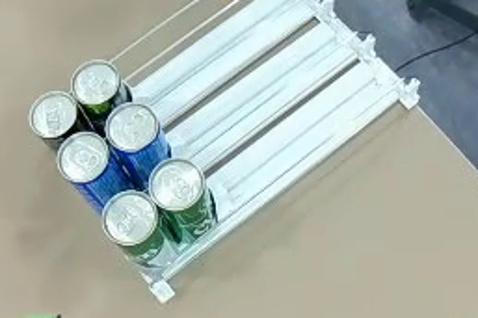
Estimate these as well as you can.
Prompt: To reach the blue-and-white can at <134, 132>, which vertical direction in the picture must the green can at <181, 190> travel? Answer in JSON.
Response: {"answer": "up"}

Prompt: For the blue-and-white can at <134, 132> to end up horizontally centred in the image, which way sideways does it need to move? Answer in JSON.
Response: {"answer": "right"}

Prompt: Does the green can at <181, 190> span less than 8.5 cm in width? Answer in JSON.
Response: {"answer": true}

